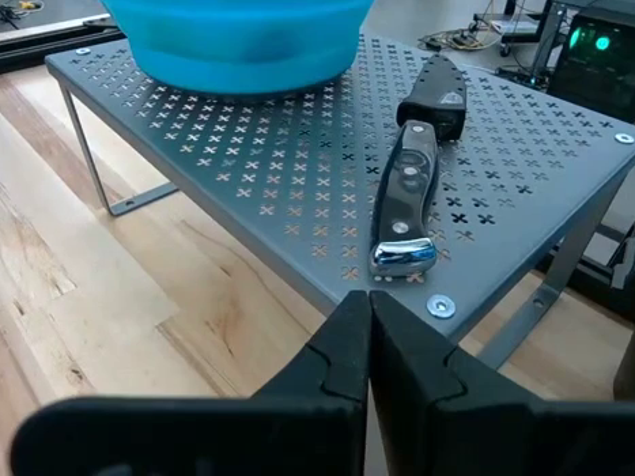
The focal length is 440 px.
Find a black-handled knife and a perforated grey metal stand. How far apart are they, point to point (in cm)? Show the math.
Black-handled knife: pixel (430, 114), depth ≈ 22.2 cm
Perforated grey metal stand: pixel (276, 161), depth ≈ 21.1 cm
Difference in the image plane ≈ 8.1 cm
Depth difference = 22.2 − 21.1 = 1.1 cm
Straight-line distance = √(difference in the image plane² + depth difference²) = √(8.1² + 1.1²) = 8.2 cm
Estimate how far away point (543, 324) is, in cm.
31.3
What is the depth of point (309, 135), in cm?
23.0
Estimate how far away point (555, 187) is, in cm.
19.9
